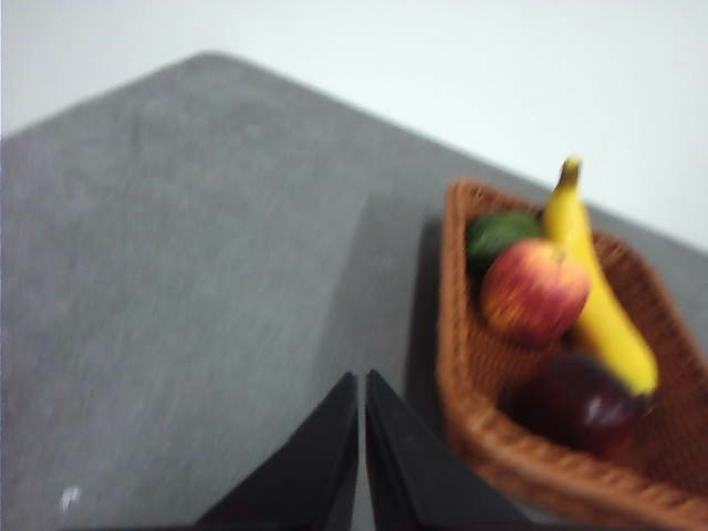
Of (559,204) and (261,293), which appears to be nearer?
(261,293)

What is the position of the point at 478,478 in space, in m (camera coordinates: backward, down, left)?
(-0.077, 0.033, -0.018)

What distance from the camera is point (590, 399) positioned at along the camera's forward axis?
0.854 feet

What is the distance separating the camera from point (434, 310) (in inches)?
15.20

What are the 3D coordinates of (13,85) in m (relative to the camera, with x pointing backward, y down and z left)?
(-0.736, -0.265, 0.511)

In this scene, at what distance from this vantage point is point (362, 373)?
307mm

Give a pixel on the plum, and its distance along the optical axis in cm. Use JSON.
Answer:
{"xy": [581, 404], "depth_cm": 26.1}

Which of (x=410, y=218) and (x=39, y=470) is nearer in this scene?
(x=39, y=470)

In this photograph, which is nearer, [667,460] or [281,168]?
[667,460]

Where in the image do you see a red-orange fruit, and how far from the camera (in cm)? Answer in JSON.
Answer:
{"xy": [533, 290], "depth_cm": 33.7}

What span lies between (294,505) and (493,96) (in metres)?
0.686

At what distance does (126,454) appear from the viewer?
22.1cm

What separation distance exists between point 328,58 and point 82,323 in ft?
1.737

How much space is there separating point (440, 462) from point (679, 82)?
0.728m

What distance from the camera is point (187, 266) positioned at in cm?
32.8

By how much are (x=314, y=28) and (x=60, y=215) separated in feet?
1.505

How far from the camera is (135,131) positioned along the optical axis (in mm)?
445

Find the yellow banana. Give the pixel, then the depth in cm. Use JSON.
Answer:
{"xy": [596, 288], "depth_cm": 38.9}

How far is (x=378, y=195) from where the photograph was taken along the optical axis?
519mm

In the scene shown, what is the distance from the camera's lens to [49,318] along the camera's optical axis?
26.1 cm
